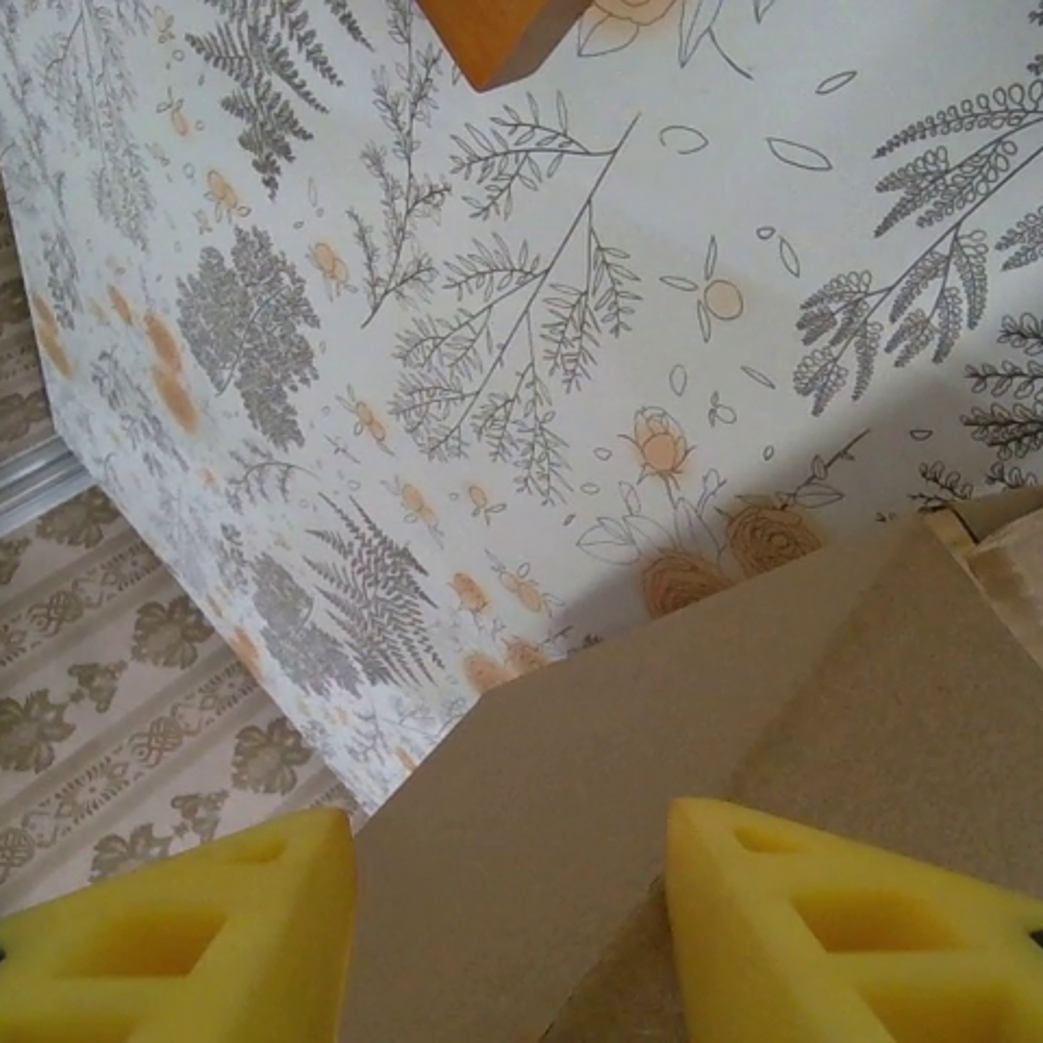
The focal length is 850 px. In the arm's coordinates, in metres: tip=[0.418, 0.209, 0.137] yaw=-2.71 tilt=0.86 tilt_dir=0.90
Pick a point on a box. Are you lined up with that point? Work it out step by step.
Box: at (944, 689)
Spot straight below the gripper: (981, 380)
Error right in the picture ≈ 0.024 m (measured in the arm's xy plane; from this camera angle, the point appears left of the landing spot)
Error up in the picture ≈ -0.014 m
Picture right, in the arm's axes = (cos(yaw), sin(yaw)) = (cos(-2.71), sin(-2.71)) = (-0.908, -0.418)
Picture up, in the arm's axes = (-sin(yaw), cos(yaw)) = (0.418, -0.908)
Move = error right · picture right + error up · picture up = 0.024 · (-0.908, -0.418) + (-0.014) · (0.418, -0.908) = (-0.028, 0.003) m
New position = tip + move = (0.418, 0.209) + (-0.028, 0.003) = (0.390, 0.212) m
Length of the move = √((-0.028)² + 0.003²) = 0.028 m
Lined up (within 0.02 m)? 0.028 ≥ 0.02, so no
